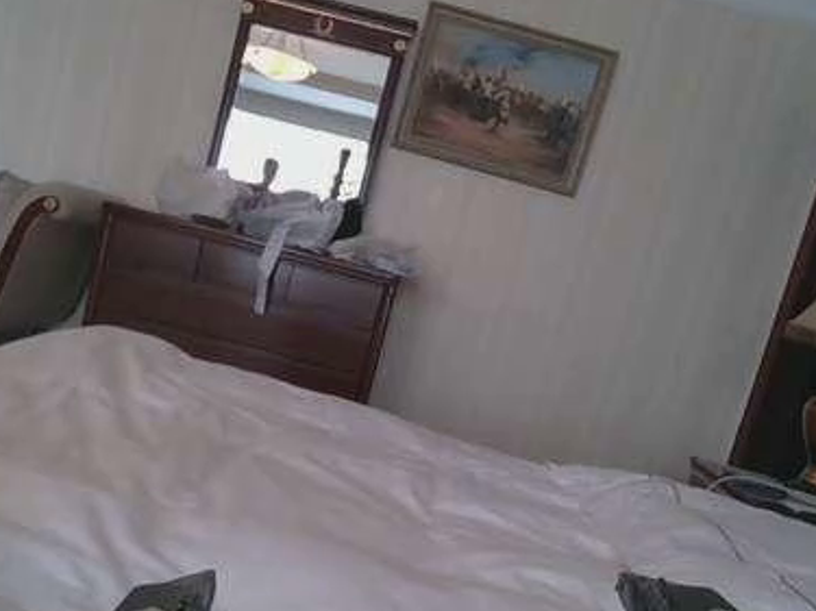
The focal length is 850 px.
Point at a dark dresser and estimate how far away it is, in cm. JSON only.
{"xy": [177, 279], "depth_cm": 328.2}
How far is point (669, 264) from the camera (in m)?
3.623
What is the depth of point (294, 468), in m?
1.193
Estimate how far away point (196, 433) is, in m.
1.245
